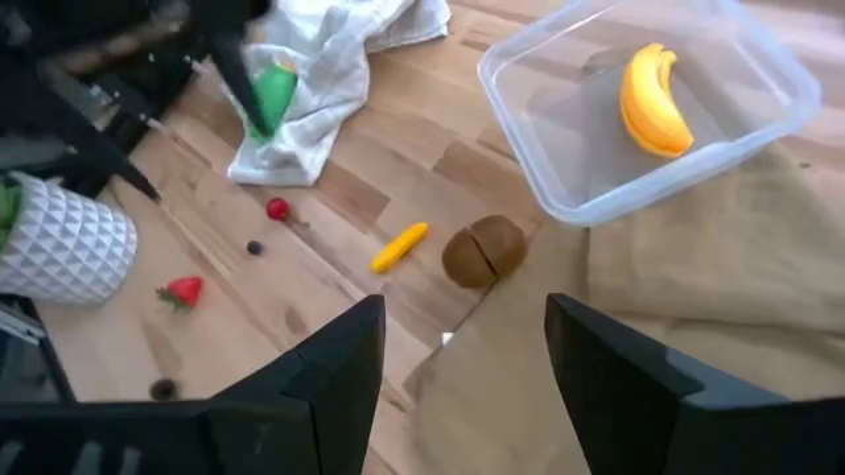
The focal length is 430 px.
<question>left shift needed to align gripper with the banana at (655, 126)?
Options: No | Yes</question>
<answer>No</answer>
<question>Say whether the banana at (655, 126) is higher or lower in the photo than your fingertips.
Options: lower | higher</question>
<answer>higher</answer>
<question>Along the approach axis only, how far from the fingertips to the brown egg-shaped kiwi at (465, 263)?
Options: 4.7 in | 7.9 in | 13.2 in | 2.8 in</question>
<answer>7.9 in</answer>
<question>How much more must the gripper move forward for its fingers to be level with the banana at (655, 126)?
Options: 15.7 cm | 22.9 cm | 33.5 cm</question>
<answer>22.9 cm</answer>
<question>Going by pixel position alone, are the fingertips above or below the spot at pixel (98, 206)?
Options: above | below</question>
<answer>below</answer>
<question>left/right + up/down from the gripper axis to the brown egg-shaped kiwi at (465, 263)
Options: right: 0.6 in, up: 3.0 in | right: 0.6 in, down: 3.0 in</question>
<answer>right: 0.6 in, down: 3.0 in</answer>
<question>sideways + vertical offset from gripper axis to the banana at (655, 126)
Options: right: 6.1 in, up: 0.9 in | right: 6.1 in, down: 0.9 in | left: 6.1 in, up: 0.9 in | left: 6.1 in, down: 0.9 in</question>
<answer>right: 6.1 in, up: 0.9 in</answer>
